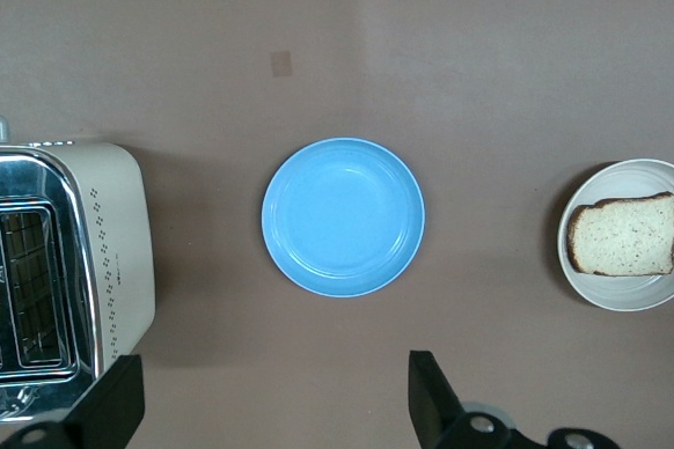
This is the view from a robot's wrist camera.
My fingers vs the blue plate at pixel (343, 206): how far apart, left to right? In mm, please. right by 54
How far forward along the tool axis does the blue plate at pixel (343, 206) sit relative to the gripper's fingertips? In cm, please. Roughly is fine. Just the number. 40
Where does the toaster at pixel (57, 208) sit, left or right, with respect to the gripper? left
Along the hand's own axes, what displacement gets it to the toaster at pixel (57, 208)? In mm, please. left by 200, up by 31, forward by 213
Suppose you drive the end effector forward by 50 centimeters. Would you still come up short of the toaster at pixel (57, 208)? no
